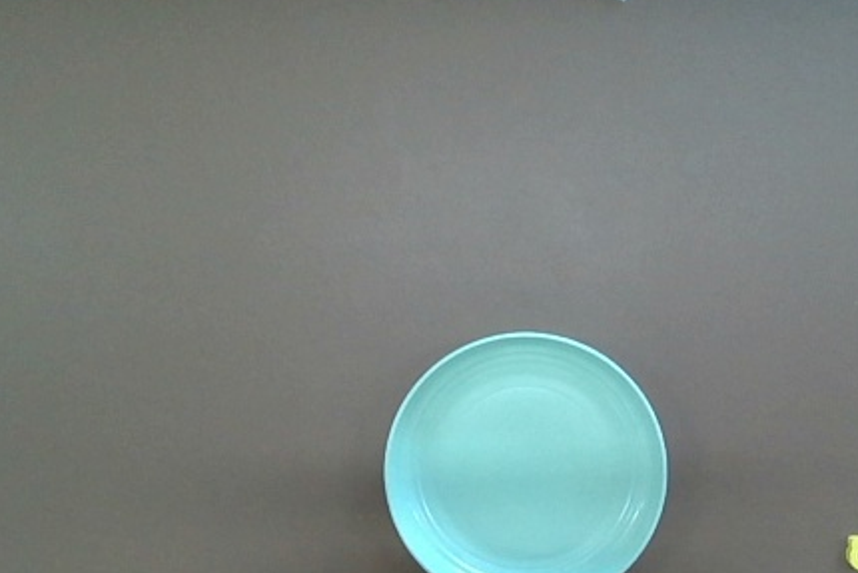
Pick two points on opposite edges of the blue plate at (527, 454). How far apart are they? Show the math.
True size ≈ 19.6 cm
Edges: (386, 472), (665, 472)
Apparent size = 665 - 386 = 279 px
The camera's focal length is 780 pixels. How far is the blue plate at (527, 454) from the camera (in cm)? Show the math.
Depth = focal length * true size / apparent size = 780 * 19.6 / 279 = 54.8 cm
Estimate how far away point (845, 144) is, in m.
0.539
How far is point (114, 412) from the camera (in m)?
0.564
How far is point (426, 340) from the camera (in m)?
0.557
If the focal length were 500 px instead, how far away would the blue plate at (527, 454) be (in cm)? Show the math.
Depth = focal length * true size / apparent size = 500 * 19.6 / 279 = 35.1 cm
